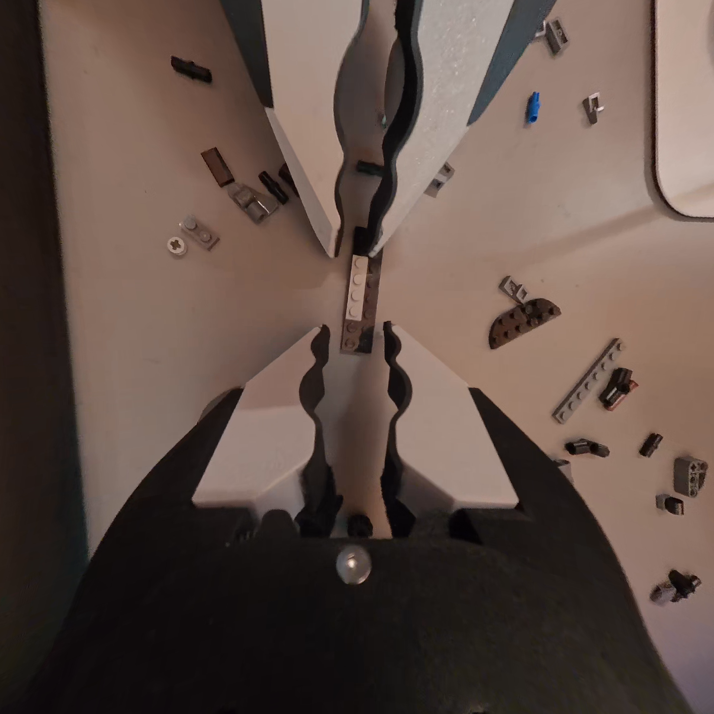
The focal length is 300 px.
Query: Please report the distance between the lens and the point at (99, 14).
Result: About 0.134 m.
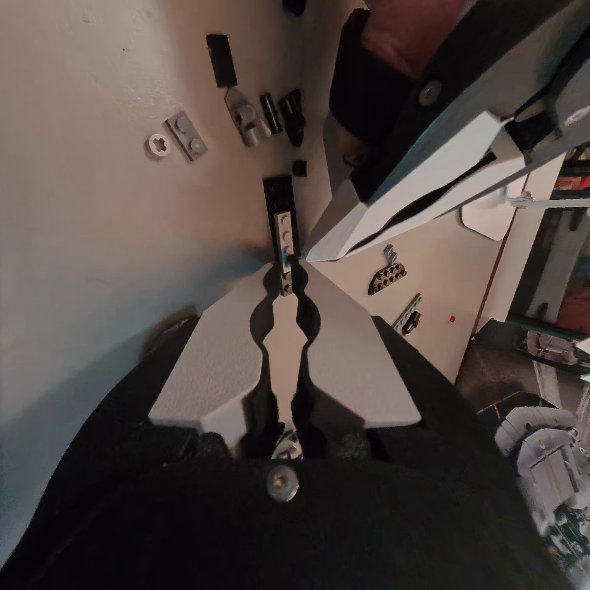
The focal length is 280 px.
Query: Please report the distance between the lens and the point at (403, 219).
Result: About 0.128 m.
